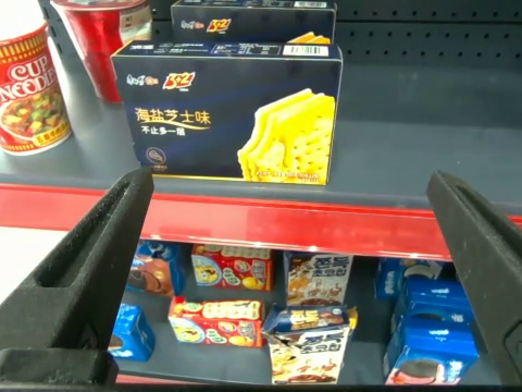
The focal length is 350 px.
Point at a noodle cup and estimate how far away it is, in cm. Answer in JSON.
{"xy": [7, 72], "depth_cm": 30.8}
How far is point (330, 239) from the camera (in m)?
0.317
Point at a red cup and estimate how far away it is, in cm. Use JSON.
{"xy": [106, 22], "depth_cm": 38.5}
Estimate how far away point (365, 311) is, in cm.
69.2
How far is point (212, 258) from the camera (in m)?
0.703
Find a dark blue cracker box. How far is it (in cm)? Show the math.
Pixel: (230, 21)
Edge pixels: (173, 20), (334, 22)
Size in the image = √((334 − 173)² + (22 − 20)²) = 161 px
True size ≈ 16.8 cm
Depth = focal length × true size ÷ size in the image = 350 × 16.8 ÷ 161 = 36.5 cm
